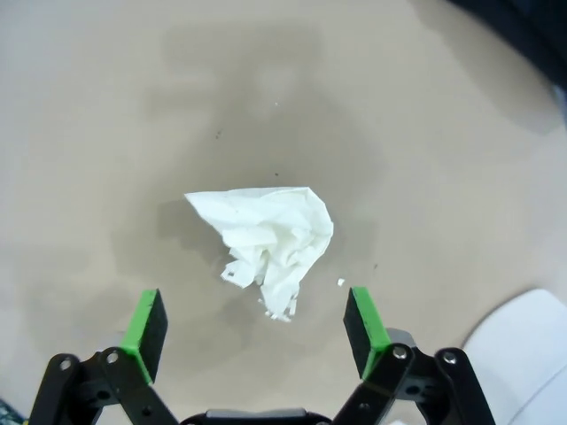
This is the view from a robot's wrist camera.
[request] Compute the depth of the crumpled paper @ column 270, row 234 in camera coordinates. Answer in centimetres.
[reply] 15.2
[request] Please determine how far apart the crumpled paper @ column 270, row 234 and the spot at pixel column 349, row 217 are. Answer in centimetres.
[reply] 5.5
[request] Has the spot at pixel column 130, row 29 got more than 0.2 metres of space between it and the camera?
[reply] No
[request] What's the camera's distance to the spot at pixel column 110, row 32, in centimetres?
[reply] 12.8
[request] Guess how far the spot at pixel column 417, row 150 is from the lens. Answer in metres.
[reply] 0.174
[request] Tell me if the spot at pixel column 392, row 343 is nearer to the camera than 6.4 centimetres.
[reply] No
